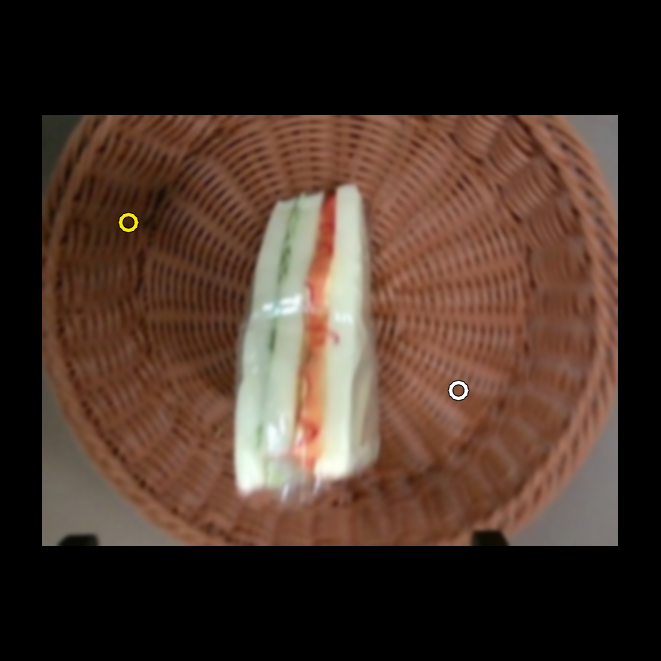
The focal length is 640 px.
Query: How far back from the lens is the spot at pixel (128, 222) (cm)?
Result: 34.5 centimeters.
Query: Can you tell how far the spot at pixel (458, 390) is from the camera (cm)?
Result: 34.7 centimeters.
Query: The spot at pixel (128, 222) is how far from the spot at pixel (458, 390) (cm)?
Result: 20.0 centimeters.
